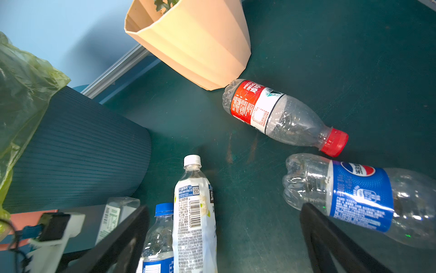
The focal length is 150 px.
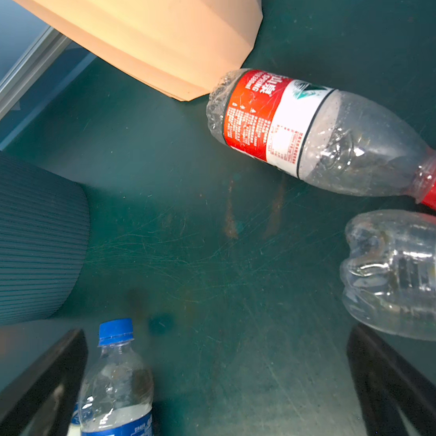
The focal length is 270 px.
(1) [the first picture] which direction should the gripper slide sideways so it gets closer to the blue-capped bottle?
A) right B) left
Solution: A)
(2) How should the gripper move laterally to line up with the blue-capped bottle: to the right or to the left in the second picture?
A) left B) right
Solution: A)
